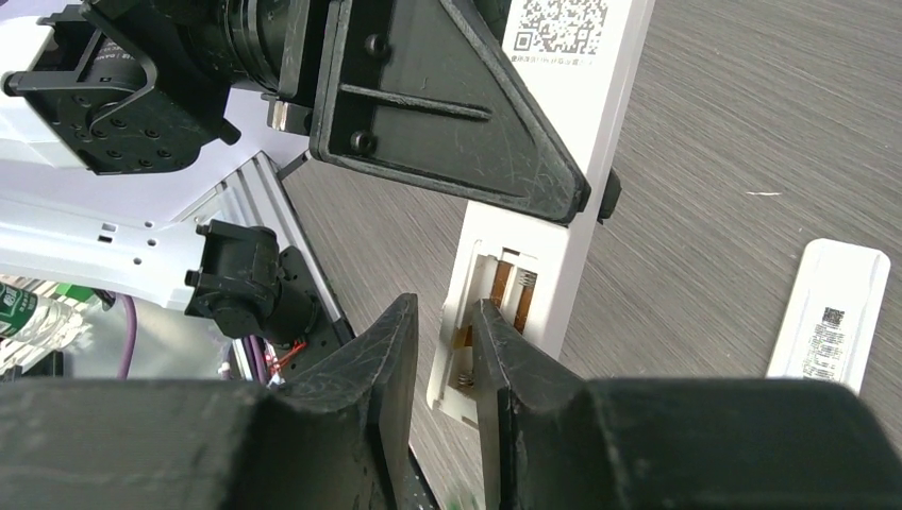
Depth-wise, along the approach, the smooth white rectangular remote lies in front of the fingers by 7.0 centimeters.
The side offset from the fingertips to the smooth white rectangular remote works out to 25.1 centimeters right.
